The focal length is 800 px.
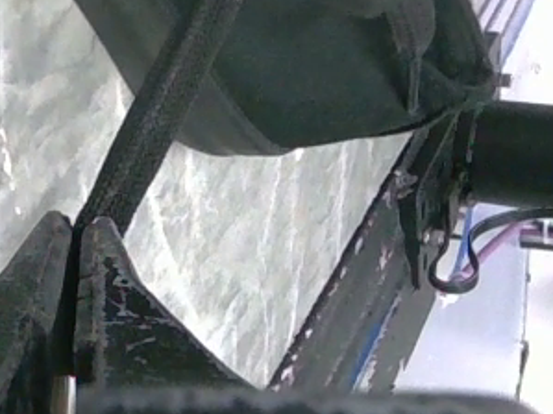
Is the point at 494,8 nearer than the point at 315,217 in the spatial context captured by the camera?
No

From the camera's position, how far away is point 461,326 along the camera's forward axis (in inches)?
24.89

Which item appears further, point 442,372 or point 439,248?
point 442,372

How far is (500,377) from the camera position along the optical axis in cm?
85.8

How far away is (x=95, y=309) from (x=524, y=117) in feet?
1.385

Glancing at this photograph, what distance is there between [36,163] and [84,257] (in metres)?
0.059

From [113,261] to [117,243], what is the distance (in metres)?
0.011

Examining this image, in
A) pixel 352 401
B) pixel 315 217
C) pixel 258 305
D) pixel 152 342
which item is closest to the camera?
pixel 352 401

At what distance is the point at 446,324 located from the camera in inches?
22.97

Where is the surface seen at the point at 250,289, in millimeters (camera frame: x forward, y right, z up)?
(282, -10, -28)

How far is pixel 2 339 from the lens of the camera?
86mm

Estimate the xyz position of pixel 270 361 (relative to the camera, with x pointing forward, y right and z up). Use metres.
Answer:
(0.308, -0.004, -0.057)

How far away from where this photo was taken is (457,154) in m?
0.480

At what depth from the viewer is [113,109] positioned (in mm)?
192

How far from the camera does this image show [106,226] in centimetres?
13.3

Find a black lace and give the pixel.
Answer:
(185, 48)

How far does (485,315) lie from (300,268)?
17.43 inches

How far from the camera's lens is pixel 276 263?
0.980 feet
